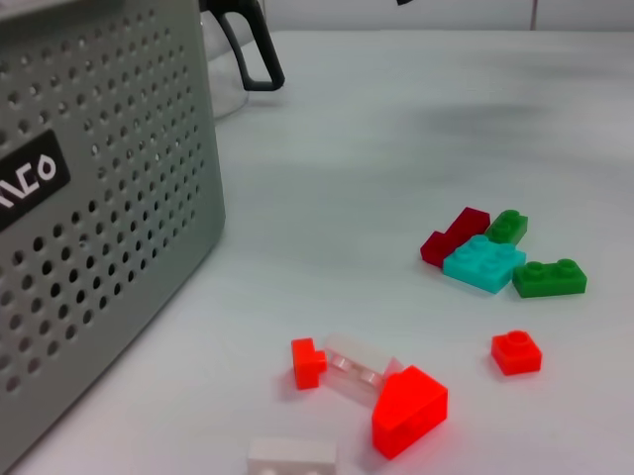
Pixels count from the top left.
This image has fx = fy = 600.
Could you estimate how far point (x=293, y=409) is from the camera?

About 9.9 in.

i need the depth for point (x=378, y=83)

About 25.3 in.

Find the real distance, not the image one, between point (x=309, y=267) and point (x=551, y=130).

About 10.6 in.

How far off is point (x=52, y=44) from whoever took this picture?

About 8.5 in.

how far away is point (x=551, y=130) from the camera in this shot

About 19.4 in.

